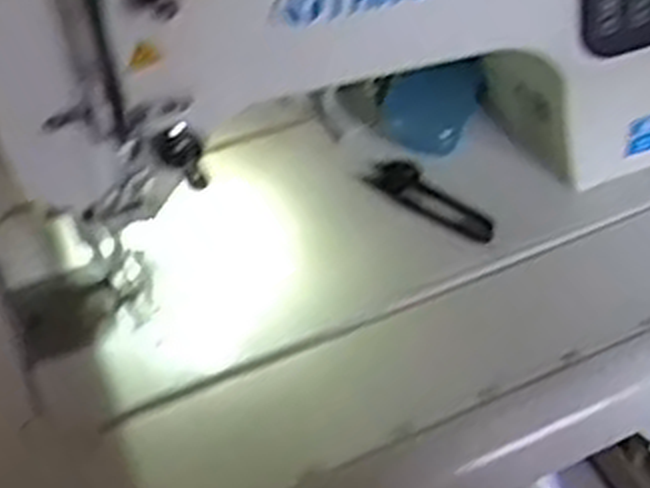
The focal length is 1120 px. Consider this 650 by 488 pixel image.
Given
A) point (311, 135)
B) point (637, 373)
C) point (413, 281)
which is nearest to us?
point (637, 373)

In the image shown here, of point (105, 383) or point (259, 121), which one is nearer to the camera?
point (105, 383)

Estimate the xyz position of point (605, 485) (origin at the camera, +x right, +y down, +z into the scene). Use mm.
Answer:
(342, 294, 1368)

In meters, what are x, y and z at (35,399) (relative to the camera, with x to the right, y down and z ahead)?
(-0.150, 0.080, 0.613)

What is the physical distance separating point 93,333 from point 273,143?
0.635 ft

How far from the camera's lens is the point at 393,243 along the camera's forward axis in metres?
0.70

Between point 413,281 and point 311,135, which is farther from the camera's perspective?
point 311,135

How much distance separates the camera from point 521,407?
0.60 metres

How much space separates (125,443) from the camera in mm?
600

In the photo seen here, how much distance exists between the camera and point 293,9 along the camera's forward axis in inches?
21.10

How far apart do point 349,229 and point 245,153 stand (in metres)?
0.10

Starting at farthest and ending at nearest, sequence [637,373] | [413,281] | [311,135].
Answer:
[311,135] → [413,281] → [637,373]

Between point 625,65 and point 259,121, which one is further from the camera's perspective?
point 259,121

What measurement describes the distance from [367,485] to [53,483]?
0.15 metres

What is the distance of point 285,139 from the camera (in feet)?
2.52

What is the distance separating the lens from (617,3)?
592mm

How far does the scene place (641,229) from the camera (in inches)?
27.05

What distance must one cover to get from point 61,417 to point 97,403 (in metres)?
0.02

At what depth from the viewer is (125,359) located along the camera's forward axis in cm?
63.5

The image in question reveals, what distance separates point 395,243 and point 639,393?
0.580ft

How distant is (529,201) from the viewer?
713 millimetres

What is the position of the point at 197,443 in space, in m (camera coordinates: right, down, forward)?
(-0.065, 0.102, 0.603)
